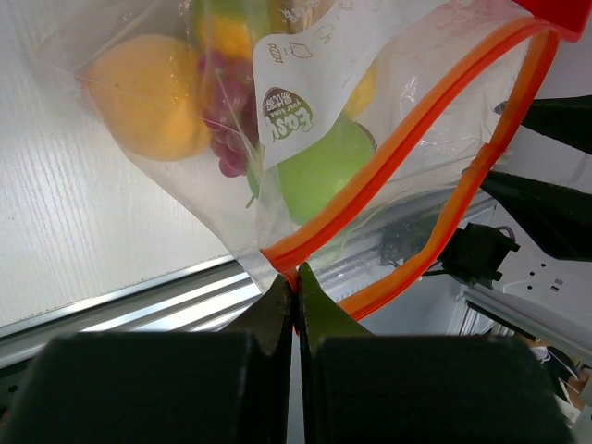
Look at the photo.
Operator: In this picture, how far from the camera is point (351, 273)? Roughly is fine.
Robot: 21 inches
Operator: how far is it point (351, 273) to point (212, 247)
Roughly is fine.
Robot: 10 inches
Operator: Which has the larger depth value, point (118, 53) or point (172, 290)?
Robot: Point (172, 290)
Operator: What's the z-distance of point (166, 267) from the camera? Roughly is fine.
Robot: 13 inches
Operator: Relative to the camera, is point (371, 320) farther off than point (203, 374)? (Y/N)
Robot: Y
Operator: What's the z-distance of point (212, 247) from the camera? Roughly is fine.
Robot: 14 inches
